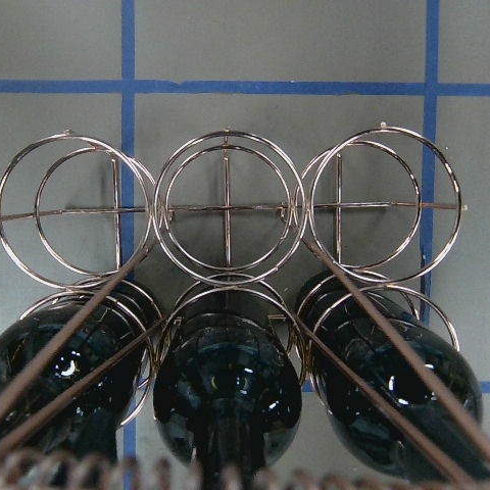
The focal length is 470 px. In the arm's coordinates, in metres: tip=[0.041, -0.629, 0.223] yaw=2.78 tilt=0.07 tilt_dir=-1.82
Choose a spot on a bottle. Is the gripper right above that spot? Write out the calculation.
Bottle: at (227, 390)
Going straight down, the gripper lands at: (250, 378)
Error right in the image ≈ -0.010 m
Error up in the image ≈ -0.004 m
Image right, in the arm's axes = (cos(yaw), sin(yaw)) = (cos(2.78), sin(2.78)) = (-0.935, 0.354)
Image up, in the arm's axes = (-sin(yaw), cos(yaw)) = (-0.354, -0.935)
Move = error right × image right + error up × image up = -0.010 × (-0.935, 0.354) + (-0.004) × (-0.354, -0.935) = (0.011, 0.000) m
Goal = tip + move = (0.041, -0.629) + (0.011, 0.000) = (0.052, -0.629) m
Length of the move = √(0.011² + 0.000²) = 0.011 m
Lined up (within 0.02 m)? 0.011 < 0.02, so yes
